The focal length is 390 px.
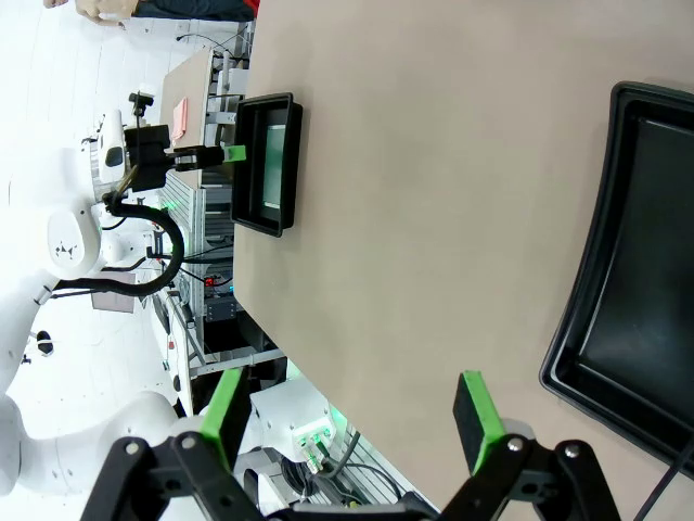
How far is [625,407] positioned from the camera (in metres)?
0.18

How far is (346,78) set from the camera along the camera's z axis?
398 millimetres

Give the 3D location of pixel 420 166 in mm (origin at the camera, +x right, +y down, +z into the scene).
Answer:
(64, -91, 329)

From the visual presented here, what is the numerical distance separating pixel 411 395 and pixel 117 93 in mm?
3166

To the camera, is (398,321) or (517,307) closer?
(517,307)

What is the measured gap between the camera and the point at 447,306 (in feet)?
1.05

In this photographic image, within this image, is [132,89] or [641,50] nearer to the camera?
[641,50]

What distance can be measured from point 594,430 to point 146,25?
3.47 meters

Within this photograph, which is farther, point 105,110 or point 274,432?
point 105,110

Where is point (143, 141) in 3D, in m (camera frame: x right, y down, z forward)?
(-0.263, -0.167, 0.437)

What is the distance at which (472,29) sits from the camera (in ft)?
0.85

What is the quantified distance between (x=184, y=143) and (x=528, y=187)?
167.4 centimetres

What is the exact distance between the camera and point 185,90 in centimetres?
159.1

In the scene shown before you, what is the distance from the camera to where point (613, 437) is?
201 millimetres

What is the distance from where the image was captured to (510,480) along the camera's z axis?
0.244 feet

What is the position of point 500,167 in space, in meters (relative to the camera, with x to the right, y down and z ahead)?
(0.113, -0.076, 0.264)

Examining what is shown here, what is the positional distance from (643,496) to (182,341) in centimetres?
183.7

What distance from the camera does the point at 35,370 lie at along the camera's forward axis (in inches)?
95.31

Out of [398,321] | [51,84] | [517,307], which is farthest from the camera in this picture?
[51,84]

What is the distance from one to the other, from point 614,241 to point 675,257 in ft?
0.14

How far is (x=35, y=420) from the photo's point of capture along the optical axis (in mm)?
2499

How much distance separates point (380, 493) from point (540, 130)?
2.161 ft

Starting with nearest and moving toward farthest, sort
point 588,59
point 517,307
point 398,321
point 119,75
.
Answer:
1. point 588,59
2. point 517,307
3. point 398,321
4. point 119,75
